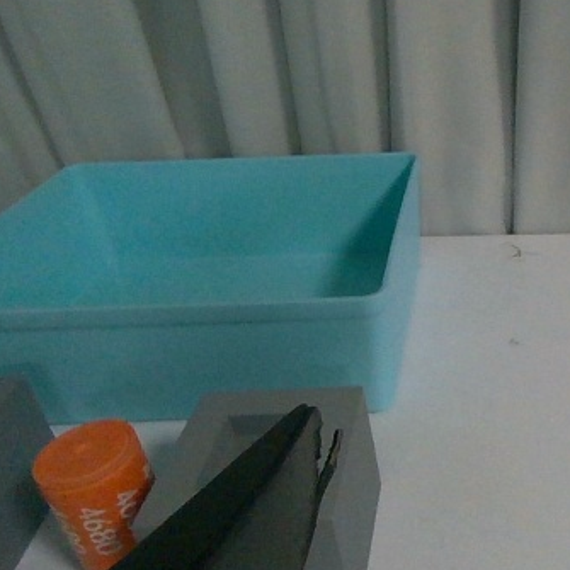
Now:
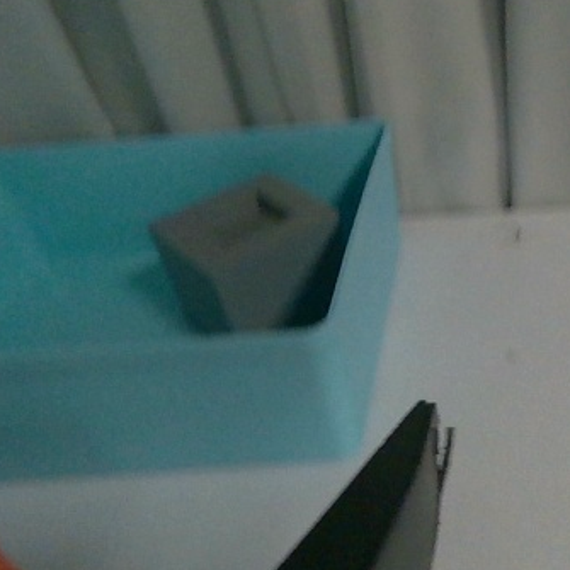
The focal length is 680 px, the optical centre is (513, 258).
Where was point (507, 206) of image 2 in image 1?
[510, 233]
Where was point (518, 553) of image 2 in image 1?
[519, 481]
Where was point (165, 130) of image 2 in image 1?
[231, 156]
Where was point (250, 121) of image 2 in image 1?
[301, 152]
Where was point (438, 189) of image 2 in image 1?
[453, 214]
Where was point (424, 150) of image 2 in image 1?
[444, 180]
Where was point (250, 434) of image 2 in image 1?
[309, 387]
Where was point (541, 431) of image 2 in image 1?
[538, 398]
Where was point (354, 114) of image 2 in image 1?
[388, 149]
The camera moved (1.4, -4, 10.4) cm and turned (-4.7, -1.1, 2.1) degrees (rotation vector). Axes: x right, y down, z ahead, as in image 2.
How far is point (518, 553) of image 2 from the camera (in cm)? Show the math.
Match in image 1: (519, 481)
Lens distortion: small
Corrected for the turn = (519, 481) rotated by (4.7, 1.1, -2.1) degrees = (539, 420)
Parallax in y = 420 - 553 = -133 px
Pixels from centre = 420 - 258 = 162 px
Depth = (focal length * move down - pixels from centre * move ahead) / parallax = (680 * (-4) - 162 * 10.4) / (-133) = (-2720 - 1684.8) / (-133) = -4404.8 / (-133) = 33.1 cm
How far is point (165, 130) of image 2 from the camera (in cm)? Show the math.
Match in image 1: (231, 156)
Lens distortion: small
Corrected for the turn = (231, 156) rotated by (4.7, 1.1, -2.1) degrees = (237, 109)
Parallax in x = 237 - 165 = 72 px
Pixels from centre = 237 - 513 = -276 px
Depth = (focal length * move right - pixels from centre * move ahead) / parallax = (680 * 1.4 - (-276) * 10.4) / 72 = (952 - (-2870.4)) / 72 = 3822.4 / 72 = 53.1 cm
